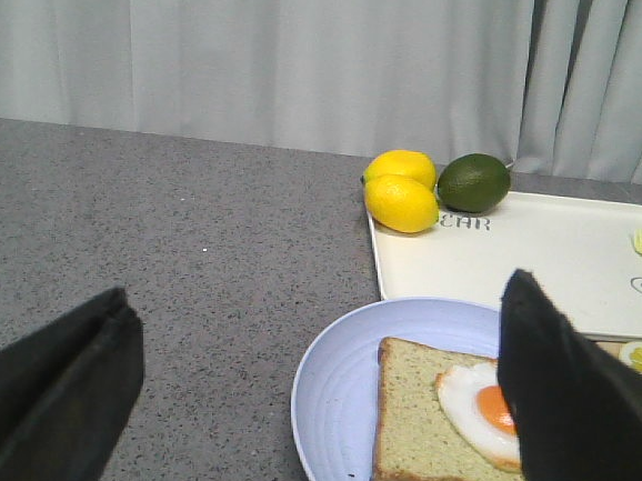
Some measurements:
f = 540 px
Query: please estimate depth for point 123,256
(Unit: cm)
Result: 48.3 cm
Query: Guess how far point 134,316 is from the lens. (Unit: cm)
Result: 9.6 cm
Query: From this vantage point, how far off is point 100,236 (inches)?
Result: 19.9 in
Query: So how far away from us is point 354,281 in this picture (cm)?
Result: 48.6 cm
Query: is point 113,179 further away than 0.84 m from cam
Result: no
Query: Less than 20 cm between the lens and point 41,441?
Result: yes
